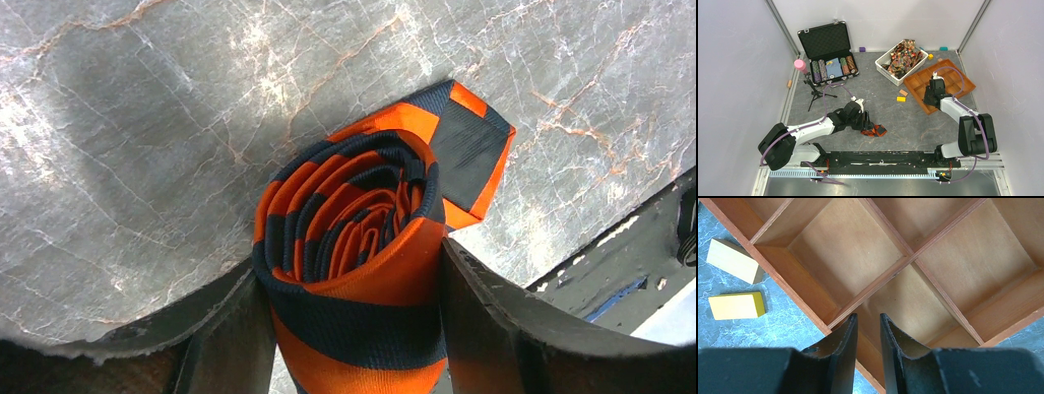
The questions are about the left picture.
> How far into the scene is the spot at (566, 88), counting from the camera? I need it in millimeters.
Somewhere near 217 millimeters.
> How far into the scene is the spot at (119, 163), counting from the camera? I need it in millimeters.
Somewhere near 137 millimeters.
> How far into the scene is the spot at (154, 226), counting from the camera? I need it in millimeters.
Somewhere near 148 millimeters.
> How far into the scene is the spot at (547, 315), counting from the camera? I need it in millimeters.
Somewhere near 80 millimeters.
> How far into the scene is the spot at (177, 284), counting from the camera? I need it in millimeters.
Somewhere near 159 millimeters.
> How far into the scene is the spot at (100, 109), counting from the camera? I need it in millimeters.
Somewhere near 130 millimeters.
